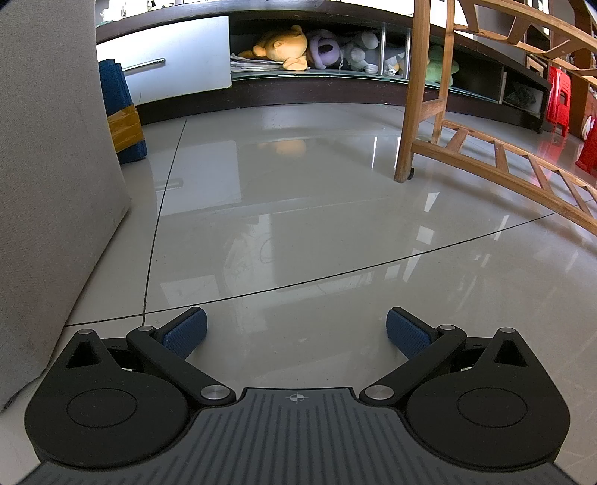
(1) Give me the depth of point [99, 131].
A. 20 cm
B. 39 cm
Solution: A
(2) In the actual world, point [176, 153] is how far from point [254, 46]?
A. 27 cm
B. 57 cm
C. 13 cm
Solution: B
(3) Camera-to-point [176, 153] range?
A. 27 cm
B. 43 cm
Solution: B
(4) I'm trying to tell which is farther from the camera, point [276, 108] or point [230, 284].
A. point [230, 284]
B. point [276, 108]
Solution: B
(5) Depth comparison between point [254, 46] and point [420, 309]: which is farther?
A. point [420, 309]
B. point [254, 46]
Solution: B
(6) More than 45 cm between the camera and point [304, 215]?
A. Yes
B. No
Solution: B
